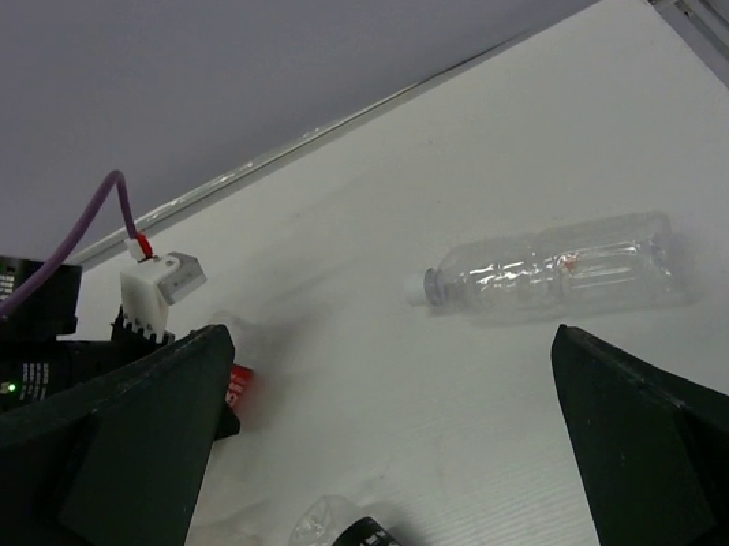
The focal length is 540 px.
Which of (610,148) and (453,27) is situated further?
(453,27)

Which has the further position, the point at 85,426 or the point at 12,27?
the point at 12,27

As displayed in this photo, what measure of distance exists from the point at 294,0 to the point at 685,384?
575 mm

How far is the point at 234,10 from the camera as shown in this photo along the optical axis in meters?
0.562

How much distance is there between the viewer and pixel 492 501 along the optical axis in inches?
15.23

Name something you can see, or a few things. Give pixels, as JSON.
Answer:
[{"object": "plain clear bottle", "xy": [557, 270]}]

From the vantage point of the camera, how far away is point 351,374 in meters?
0.496

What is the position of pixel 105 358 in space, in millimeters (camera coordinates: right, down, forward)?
(-197, 65, 419)

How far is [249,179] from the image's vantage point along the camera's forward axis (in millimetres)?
717

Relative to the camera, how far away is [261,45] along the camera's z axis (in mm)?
601

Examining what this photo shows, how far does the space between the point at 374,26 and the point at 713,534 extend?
615 millimetres

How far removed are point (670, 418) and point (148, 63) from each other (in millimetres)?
644

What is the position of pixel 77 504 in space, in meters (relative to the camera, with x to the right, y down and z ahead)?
(-0.043, 0.034, 0.082)

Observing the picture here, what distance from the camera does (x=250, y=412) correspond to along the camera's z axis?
0.530 m

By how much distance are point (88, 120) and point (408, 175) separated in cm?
39.4

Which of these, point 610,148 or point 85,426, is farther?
point 610,148

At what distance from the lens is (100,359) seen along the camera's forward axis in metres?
0.415

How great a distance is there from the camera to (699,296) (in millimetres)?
382
